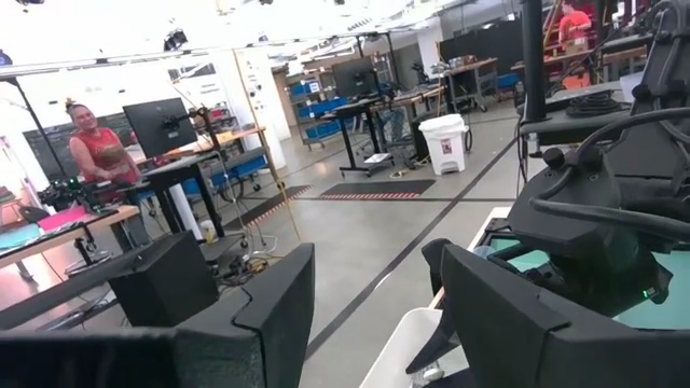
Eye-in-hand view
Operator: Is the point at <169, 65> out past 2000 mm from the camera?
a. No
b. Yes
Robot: b
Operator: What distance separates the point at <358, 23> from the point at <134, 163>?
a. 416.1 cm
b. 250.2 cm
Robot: a
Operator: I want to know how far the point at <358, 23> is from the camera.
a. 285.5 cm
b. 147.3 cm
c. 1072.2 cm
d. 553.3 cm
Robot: d
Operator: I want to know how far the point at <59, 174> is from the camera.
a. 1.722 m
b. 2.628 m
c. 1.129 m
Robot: b
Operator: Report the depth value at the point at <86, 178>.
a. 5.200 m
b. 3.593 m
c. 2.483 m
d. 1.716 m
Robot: c
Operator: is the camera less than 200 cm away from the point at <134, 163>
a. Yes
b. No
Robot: b
